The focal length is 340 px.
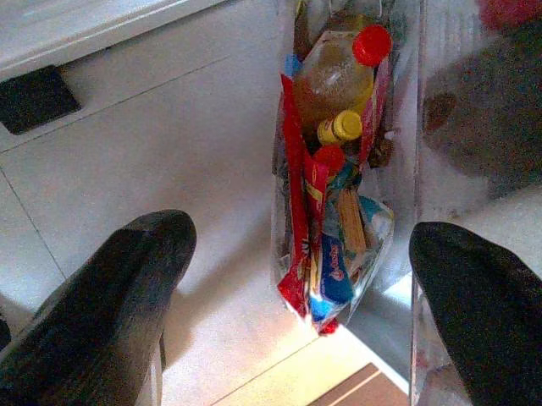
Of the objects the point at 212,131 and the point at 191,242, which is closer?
the point at 191,242

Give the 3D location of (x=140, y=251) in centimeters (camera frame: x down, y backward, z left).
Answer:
(1.1, -7.2, 2.8)

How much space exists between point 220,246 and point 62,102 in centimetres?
36.6

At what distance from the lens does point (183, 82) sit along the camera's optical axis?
0.622 meters

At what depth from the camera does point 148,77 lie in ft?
1.986

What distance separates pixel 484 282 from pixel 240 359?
686 mm

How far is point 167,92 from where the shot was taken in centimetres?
61.6

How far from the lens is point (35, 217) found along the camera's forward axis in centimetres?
57.7

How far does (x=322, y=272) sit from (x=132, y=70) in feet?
1.546

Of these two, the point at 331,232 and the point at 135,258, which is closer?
the point at 135,258

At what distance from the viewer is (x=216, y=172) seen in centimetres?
64.8

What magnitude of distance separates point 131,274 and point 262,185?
1.983 ft

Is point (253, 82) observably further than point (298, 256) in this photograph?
Yes

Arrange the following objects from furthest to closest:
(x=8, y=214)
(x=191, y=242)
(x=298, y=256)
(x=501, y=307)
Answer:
(x=8, y=214) > (x=298, y=256) > (x=191, y=242) > (x=501, y=307)

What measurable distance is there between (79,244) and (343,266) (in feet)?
1.497

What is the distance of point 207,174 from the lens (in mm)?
645

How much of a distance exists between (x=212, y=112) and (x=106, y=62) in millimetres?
194

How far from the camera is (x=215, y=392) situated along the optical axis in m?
0.672

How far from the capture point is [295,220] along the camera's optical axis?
427 mm

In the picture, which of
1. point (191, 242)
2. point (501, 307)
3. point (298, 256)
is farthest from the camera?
point (298, 256)

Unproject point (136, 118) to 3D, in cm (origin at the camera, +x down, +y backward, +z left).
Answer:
(-14.2, -60.7, 23.8)

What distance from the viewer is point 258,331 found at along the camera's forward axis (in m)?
0.683

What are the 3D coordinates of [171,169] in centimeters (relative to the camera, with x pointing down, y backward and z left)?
(-5.4, -62.9, 18.2)
